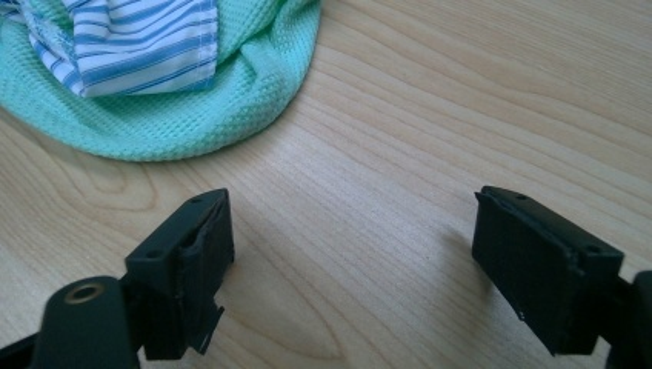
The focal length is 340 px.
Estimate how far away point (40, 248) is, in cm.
10.4
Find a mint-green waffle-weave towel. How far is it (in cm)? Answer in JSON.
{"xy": [168, 126], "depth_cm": 12.3}
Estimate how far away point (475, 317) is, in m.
0.096
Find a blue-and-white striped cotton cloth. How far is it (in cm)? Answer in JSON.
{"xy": [139, 49], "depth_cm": 12.0}
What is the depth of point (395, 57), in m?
0.148
